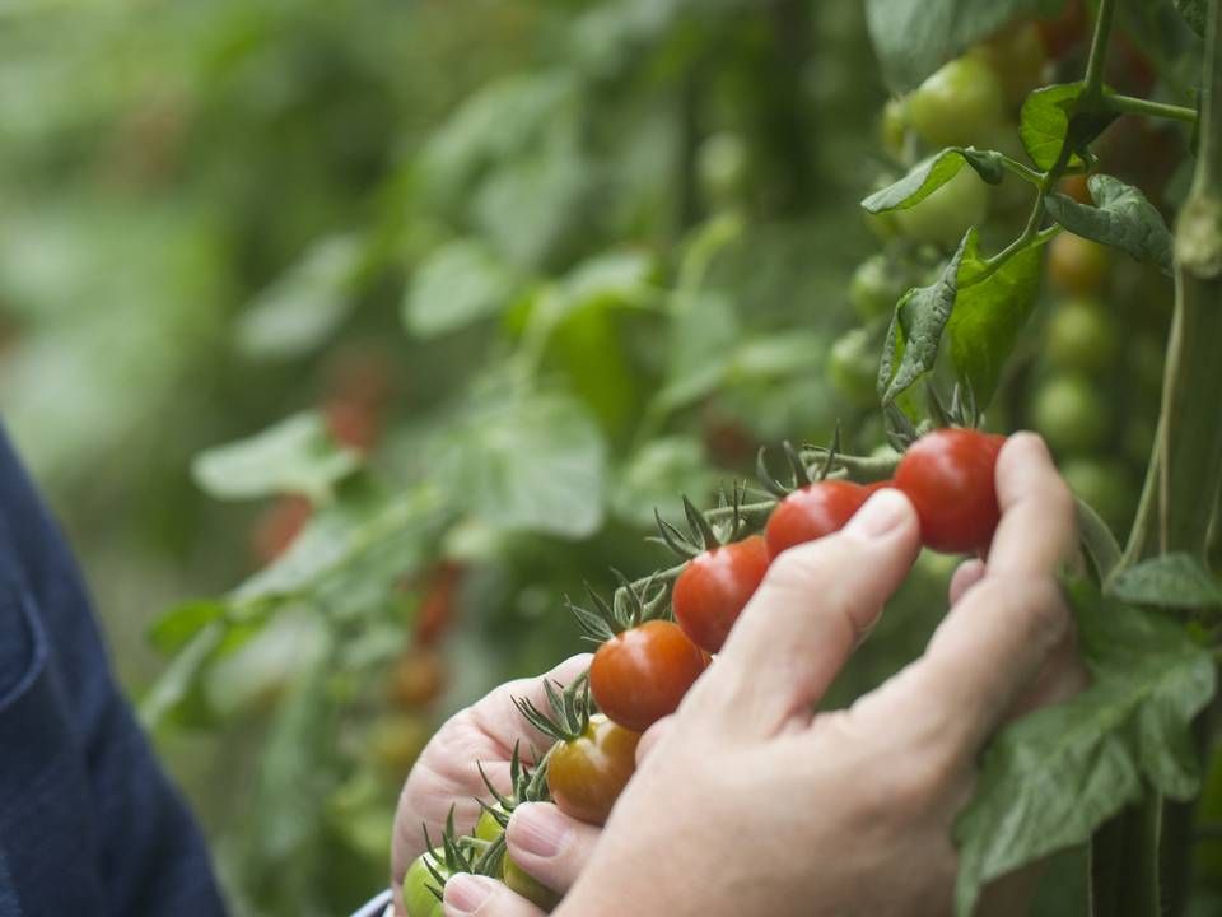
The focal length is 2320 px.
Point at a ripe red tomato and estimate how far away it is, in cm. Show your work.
Location: (952, 488)
Edge pixels: (946, 429), (960, 553)
Size in pixels = √((960 - 946)² + (553 - 429)²) = 125 px
Actual size ≈ 2.8 cm
Depth = focal length · actual size / size in pixels = 2320 · 2.8 / 125 = 52.0 cm
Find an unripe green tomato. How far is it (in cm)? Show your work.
Location: (957, 103)
Edge pixels: (915, 130), (997, 78)
Size in pixels = √((997 - 915)² + (130 - 78)²) = 97 px
Actual size ≈ 2.8 cm
Depth = focal length · actual size / size in pixels = 2320 · 2.8 / 97 = 67.0 cm
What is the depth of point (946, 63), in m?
0.691
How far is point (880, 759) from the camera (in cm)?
49.6
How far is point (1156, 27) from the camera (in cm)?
70.3
